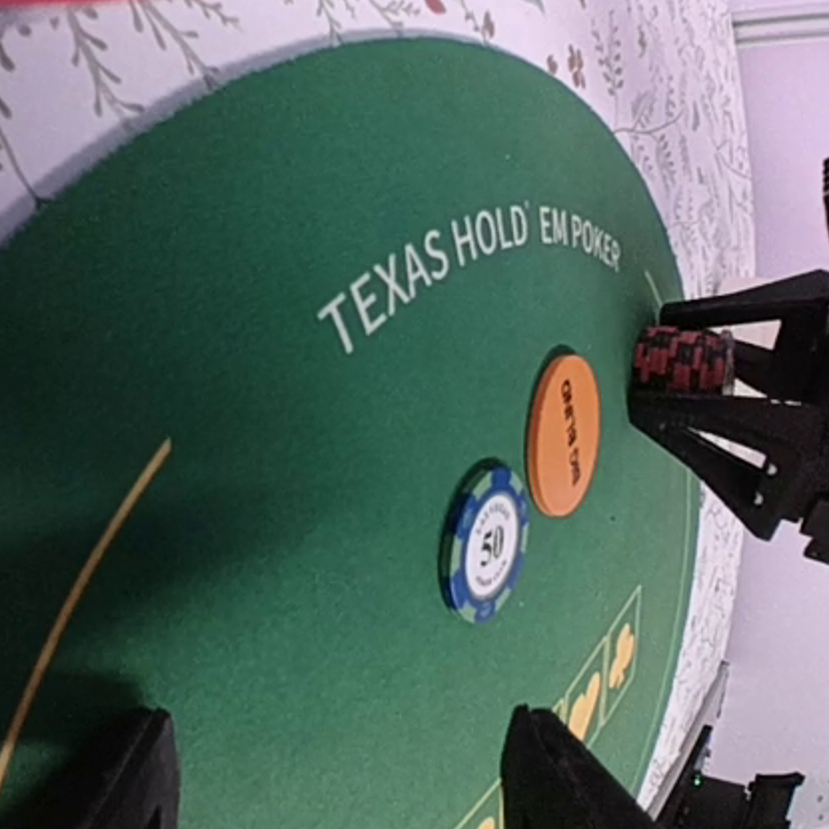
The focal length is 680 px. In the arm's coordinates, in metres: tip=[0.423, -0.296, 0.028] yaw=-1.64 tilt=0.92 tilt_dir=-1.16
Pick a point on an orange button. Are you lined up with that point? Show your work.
Orange button: at (566, 398)
Going straight down, the gripper lands at: (240, 693)
Error right in the image ~ 0.120 m
Error up in the image ~ 0.043 m
Image right, in the arm's axes = (cos(yaw), sin(yaw)) = (cos(-1.64), sin(-1.64)) = (-0.069, -0.998)
Image up, in the arm's axes = (-sin(yaw), cos(yaw)) = (0.998, -0.069)
Move = error right * image right + error up * image up = 0.120 * (-0.069, -0.998) + 0.043 * (0.998, -0.069) = (0.035, -0.123) m
Goal = tip + move = (0.423, -0.296) + (0.035, -0.123) = (0.458, -0.419) m
Distance to move = sqrt(0.035**2 + (-0.123)**2) = 0.128 m
Lined up (within 0.02 m)? 0.128 >= 0.02, so no
